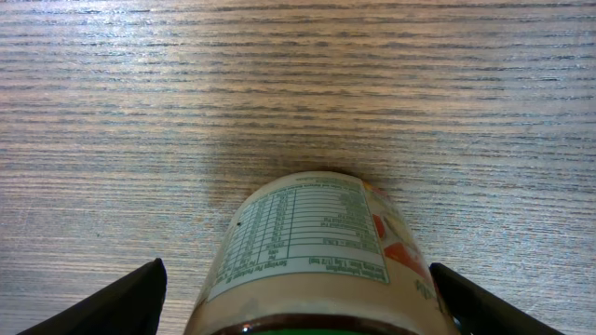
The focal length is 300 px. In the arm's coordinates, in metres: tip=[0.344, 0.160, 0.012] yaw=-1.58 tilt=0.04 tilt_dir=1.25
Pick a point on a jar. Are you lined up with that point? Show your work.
Jar: at (312, 251)
Where the gripper would land: (297, 232)
Gap right in the image ≈ 0.005 m
Gap up in the image ≈ 0.025 m, ignoring height (the point only appears below the landing spot because of the viewpoint)
Image right, in the arm's axes = (cos(yaw), sin(yaw)) = (cos(-1.58), sin(-1.58)) = (-0.009, -1.000)
Image up, in the arm's axes = (-sin(yaw), cos(yaw)) = (1.000, -0.009)
Move = gap right · image right + gap up · image up = 0.005 · (-0.009, -1.000) + 0.025 · (1.000, -0.009) = (0.025, -0.005) m
New position = tip + move = (0.344, 0.160) + (0.025, -0.005) = (0.369, 0.155) m
Distance to move = √(0.025² + (-0.005)²) = 0.025 m
Lined up (within 0.02 m)? 0.025 ≥ 0.02, so no
